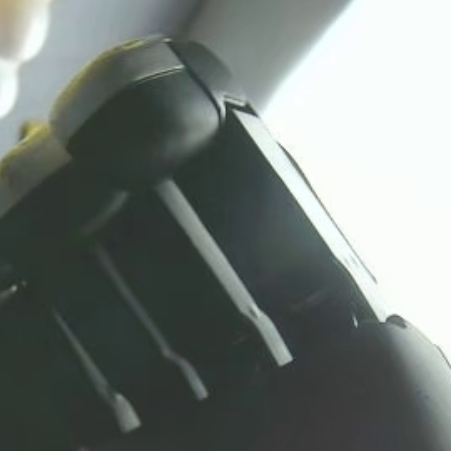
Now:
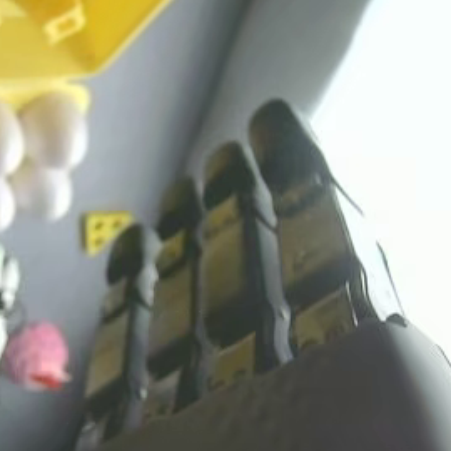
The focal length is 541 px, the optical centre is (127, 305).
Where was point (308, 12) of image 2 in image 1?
out of view
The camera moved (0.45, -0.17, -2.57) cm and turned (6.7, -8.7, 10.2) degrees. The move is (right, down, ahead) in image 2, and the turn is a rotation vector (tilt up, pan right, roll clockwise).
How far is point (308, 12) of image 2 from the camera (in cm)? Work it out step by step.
Match in image 1: out of view, so can't triangulate
Depth by eye ~ 34.1 cm
